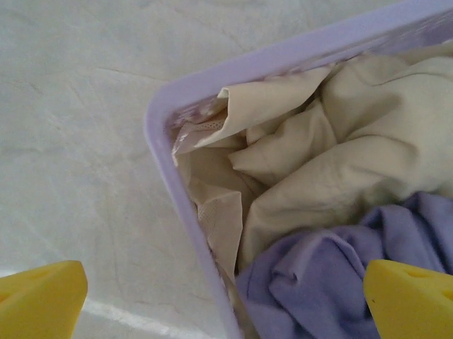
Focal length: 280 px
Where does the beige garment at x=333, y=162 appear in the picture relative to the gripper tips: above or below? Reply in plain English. The beige garment at x=333, y=162 appears above the gripper tips in the picture.
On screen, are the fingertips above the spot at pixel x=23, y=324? Yes.
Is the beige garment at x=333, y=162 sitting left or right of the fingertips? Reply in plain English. Going by the photo, right.
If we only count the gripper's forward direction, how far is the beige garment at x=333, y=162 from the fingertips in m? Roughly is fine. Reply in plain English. Approximately 0.06 m.
